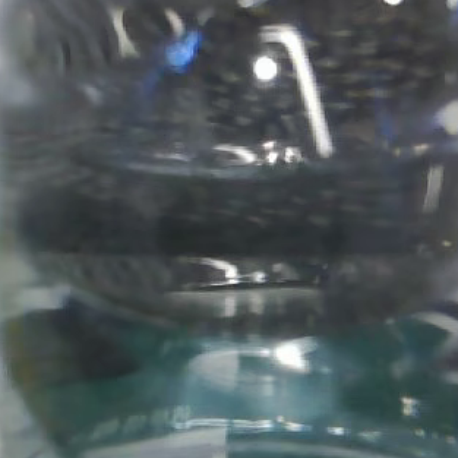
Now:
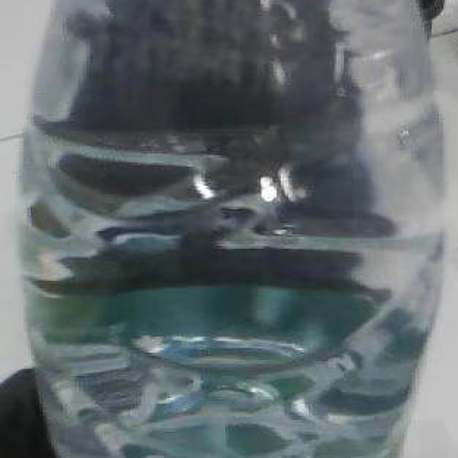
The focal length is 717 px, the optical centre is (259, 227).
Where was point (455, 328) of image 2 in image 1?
out of view
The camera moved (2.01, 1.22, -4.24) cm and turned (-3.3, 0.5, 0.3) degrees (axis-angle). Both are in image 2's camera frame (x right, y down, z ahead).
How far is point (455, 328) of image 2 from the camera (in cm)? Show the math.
Match in image 1: out of view, so can't triangulate
Depth by eye: about 24.7 cm
